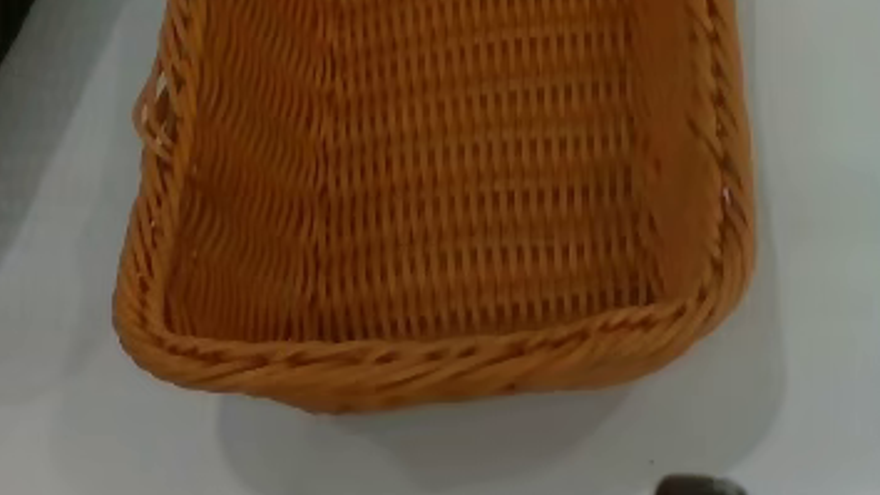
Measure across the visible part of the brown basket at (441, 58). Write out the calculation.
True size ≈ 18.9 cm
Opposite edges: (162, 38), (739, 38)
Size in pixels = 739 - 162 = 577 px
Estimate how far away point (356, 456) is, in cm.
50.5
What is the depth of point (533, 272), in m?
0.52
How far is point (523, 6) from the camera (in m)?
0.57
